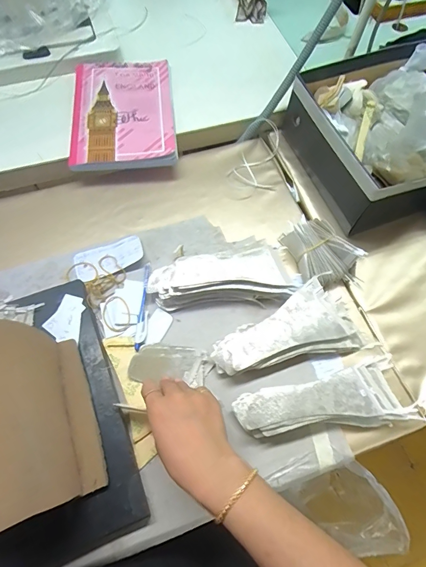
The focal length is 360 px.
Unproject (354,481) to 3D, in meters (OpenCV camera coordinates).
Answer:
(0.219, 0.308, 0.555)

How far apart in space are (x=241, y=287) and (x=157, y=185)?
0.239m

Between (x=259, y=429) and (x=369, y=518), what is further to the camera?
(x=369, y=518)

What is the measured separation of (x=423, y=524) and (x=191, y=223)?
3.737 feet

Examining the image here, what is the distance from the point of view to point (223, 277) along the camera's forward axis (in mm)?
483

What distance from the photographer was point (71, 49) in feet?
2.154

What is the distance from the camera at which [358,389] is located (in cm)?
42.2

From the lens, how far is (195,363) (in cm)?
46.2

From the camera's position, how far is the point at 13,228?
0.558 metres

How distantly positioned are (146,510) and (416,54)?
2.595ft

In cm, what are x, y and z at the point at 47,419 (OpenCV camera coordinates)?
(-16.6, 13.6, 35.8)

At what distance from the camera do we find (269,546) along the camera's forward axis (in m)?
0.284

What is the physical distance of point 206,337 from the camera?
495mm

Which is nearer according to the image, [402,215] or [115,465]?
[115,465]

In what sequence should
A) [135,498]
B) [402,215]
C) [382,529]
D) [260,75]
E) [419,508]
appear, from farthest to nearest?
[419,508] > [260,75] > [402,215] > [382,529] > [135,498]

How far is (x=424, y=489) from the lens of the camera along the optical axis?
106.6cm

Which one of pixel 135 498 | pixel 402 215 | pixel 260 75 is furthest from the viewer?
pixel 260 75

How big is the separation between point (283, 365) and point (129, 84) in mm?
558

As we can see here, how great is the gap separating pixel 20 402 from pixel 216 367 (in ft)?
0.730

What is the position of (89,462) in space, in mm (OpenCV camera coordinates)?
(-135, 195, 390)

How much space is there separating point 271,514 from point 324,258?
0.323 meters

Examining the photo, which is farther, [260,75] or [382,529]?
[260,75]

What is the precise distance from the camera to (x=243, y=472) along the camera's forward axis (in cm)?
31.9
